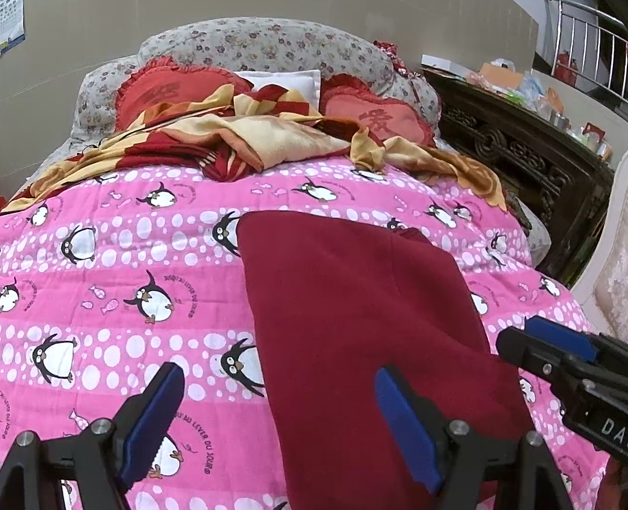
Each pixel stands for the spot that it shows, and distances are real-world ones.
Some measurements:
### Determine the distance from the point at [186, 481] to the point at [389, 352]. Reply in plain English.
Measured point to point, the point at [186, 481] and the point at [389, 352] are 16.2 centimetres apart.

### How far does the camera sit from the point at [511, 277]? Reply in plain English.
Measured from the camera, the point at [511, 277] is 37.3 centimetres away.

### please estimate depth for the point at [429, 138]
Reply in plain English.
The distance between the camera and the point at [429, 138] comes out to 88.3 centimetres.

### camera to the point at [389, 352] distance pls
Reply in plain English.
The depth of the point at [389, 352] is 16.7 centimetres.

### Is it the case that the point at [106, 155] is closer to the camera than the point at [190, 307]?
No.

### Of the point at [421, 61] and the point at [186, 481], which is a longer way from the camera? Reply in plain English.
Depth comparison of the point at [421, 61] and the point at [186, 481]: the farther is the point at [421, 61].

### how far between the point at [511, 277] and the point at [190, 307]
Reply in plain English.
As the crow flies, the point at [511, 277] to the point at [190, 307] is 43.8 centimetres.

